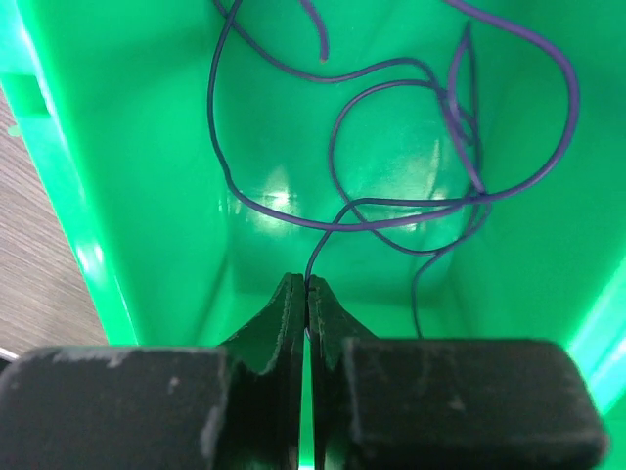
Depth reading at pixel [542, 205]?
3.9 inches, roughly.
Depth reading at pixel [236, 427]?
1.4 inches, roughly.
Depth reading at the green plastic divided tray located at [127, 147]?
3.3 inches, roughly.
Depth reading at pixel [7, 295]?
8.5 inches, roughly.
